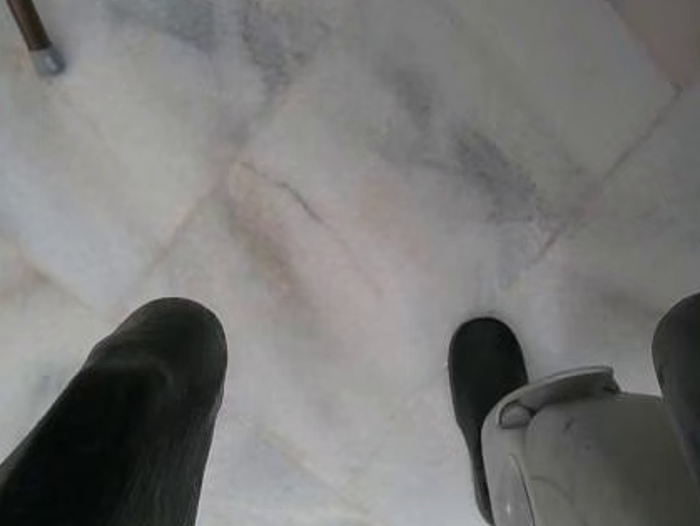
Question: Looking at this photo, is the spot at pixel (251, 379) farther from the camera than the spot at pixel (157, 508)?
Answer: Yes.

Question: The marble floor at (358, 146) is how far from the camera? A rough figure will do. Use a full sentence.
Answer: Looking through the camera, the marble floor at (358, 146) is about 62 cm away.

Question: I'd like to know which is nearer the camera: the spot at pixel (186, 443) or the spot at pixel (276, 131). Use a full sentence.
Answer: The spot at pixel (186, 443) and the spot at pixel (276, 131) differ in depth, and the closer of them is the spot at pixel (186, 443).

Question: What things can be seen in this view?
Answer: Pale stone floor, dark rounded gripper parts, a grey plastic part, a brown rod with a grey tip

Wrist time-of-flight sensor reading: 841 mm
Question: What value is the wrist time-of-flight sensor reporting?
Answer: 841 mm

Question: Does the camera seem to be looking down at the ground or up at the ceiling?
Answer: Down at the ground

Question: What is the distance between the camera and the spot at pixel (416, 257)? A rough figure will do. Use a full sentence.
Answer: The z-distance from the camera to the spot at pixel (416, 257) is 61 cm.

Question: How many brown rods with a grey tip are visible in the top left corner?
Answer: One

